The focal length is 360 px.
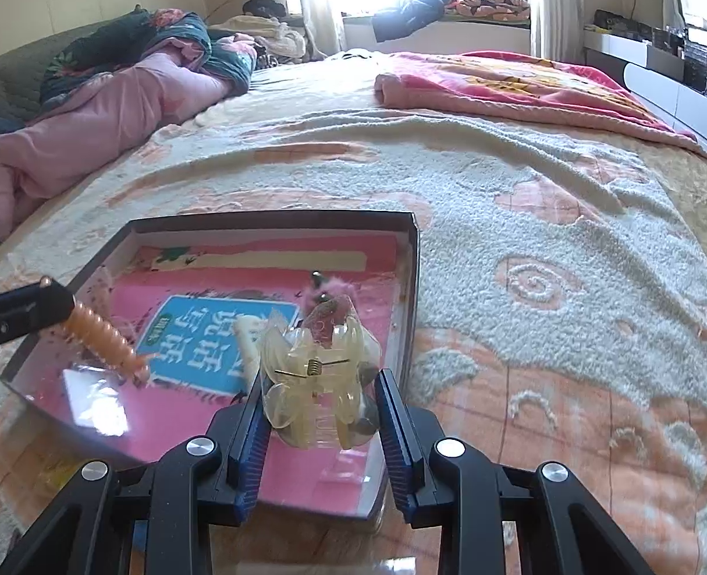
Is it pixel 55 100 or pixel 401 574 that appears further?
pixel 55 100

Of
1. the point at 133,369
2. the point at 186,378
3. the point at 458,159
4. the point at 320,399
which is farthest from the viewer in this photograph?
the point at 458,159

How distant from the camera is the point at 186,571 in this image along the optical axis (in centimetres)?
4.0

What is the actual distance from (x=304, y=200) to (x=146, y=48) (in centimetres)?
107.0

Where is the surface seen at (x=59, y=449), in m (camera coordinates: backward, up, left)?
(-0.169, -0.116, 0.206)

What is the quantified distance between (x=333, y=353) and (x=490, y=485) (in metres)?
0.057

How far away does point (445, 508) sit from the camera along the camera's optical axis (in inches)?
2.56

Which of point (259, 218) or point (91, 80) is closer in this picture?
point (259, 218)

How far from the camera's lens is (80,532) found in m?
0.040

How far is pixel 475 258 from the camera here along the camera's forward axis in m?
0.285

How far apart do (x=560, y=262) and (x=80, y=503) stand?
12.70 inches

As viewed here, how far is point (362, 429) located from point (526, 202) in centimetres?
32.7

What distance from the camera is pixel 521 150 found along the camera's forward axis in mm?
407

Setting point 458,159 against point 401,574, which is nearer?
point 401,574

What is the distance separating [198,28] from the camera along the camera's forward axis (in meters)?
0.962

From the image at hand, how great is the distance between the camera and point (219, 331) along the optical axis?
245 millimetres

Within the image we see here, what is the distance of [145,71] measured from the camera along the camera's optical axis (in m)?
0.681

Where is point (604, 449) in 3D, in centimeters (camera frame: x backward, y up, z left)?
(-15.0, -9.0, -14.5)

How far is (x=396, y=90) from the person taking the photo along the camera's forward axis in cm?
58.8

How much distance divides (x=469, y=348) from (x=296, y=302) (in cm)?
12.8

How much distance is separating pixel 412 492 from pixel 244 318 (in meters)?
0.169

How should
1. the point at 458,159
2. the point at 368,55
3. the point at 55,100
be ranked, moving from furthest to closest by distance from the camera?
the point at 368,55 > the point at 55,100 > the point at 458,159

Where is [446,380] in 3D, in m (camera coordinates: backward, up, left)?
(-0.203, -0.055, -0.055)
